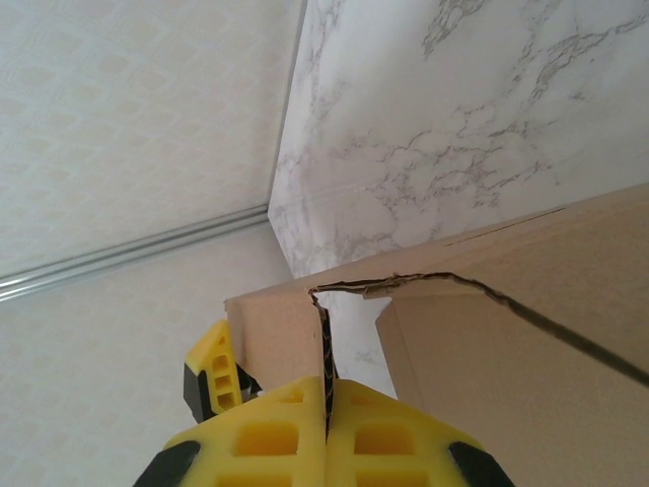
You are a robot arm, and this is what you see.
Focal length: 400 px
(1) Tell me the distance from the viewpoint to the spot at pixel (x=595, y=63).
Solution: 17.7 centimeters.
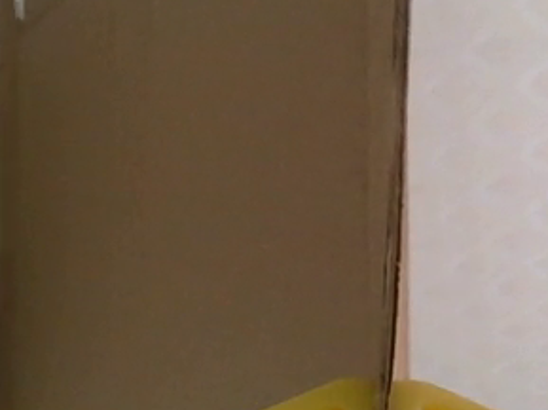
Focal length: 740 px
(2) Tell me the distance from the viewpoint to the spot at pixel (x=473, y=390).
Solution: 78.6 centimeters.
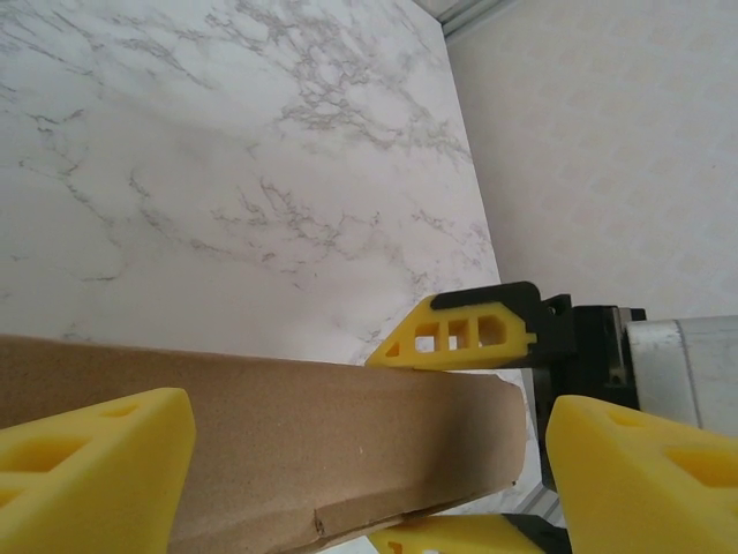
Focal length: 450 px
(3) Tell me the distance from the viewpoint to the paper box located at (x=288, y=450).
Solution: 12.4 centimeters.
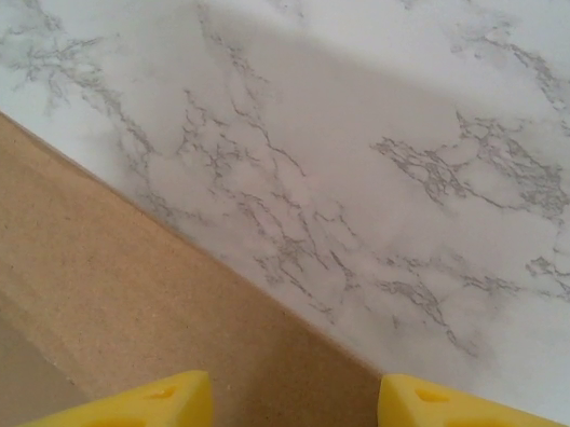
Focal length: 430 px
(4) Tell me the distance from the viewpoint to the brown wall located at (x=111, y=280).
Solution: 11.9 centimeters.
